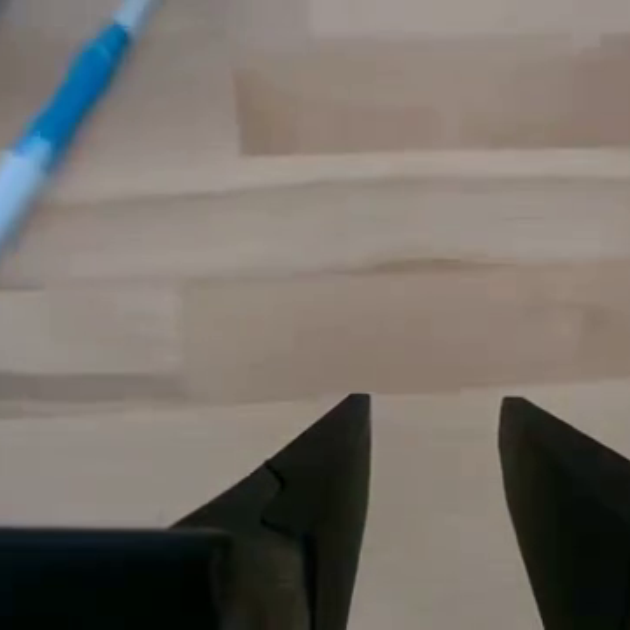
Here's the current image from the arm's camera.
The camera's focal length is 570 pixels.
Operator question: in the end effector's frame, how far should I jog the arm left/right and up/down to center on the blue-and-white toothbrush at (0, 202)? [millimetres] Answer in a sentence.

The sideways and vertical offset from the gripper's axis to the blue-and-white toothbrush at (0, 202) is 147 mm left and 27 mm up.

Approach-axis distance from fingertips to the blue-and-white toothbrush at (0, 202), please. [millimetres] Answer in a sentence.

Moving straight along its axis, the tool tip reaches the level of the blue-and-white toothbrush at (0, 202) after 107 mm.

